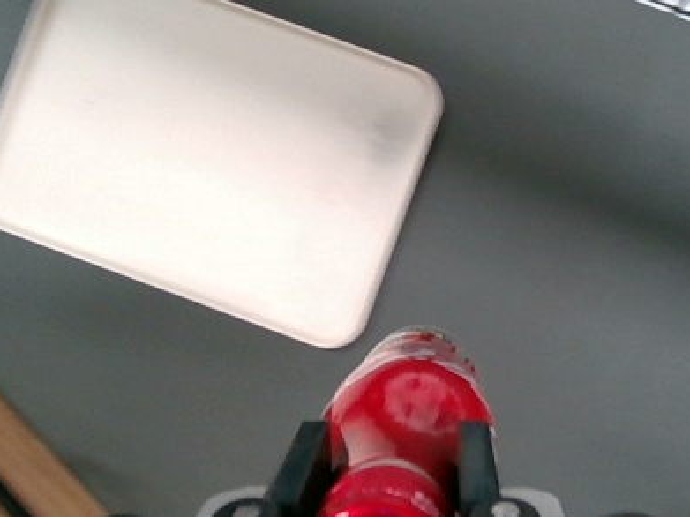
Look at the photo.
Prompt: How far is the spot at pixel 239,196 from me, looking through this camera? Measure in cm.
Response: 63.6 centimetres.

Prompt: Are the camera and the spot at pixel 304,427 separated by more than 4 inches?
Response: Yes.

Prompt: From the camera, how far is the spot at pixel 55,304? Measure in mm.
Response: 662 millimetres.

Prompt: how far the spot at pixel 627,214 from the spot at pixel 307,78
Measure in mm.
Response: 317 millimetres.

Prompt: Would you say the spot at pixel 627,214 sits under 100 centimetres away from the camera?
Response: Yes.

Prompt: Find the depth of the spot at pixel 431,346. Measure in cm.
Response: 20.6 centimetres.

